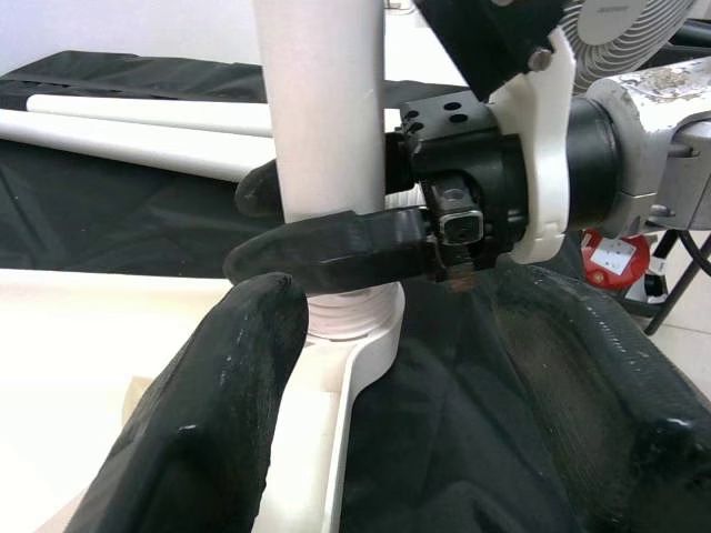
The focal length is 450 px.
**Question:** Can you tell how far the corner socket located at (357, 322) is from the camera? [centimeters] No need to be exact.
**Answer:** 18

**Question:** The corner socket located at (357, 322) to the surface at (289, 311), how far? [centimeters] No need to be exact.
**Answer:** 9

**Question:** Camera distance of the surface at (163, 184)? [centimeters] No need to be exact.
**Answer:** 29

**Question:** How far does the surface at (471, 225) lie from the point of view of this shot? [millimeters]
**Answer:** 126

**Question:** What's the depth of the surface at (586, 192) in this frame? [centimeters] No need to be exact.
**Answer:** 14

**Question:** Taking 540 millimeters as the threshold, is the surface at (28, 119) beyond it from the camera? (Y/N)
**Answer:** N

